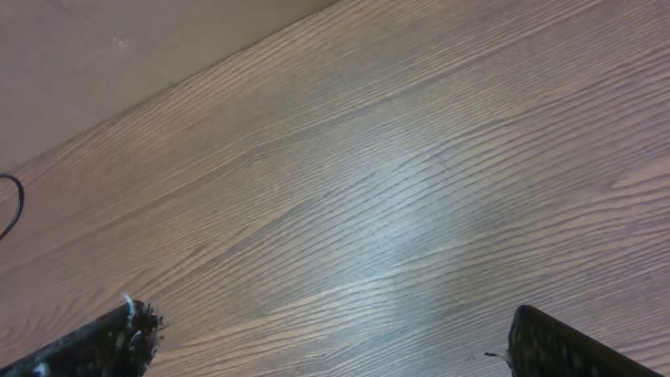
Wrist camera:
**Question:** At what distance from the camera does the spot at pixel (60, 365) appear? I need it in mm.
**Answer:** In this image, the depth of the spot at pixel (60, 365) is roughly 65 millimetres.

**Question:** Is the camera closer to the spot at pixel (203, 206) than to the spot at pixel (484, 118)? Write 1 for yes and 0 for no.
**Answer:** 0

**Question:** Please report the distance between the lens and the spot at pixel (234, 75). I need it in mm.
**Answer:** The camera is separated from the spot at pixel (234, 75) by 537 millimetres.

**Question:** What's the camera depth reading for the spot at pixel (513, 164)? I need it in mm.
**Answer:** The spot at pixel (513, 164) has a depth from the camera of 430 millimetres.

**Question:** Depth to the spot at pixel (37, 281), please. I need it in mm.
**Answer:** Looking through the camera, the spot at pixel (37, 281) is about 573 millimetres away.

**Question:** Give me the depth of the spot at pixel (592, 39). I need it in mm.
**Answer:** The photo places the spot at pixel (592, 39) at a depth of 427 millimetres.

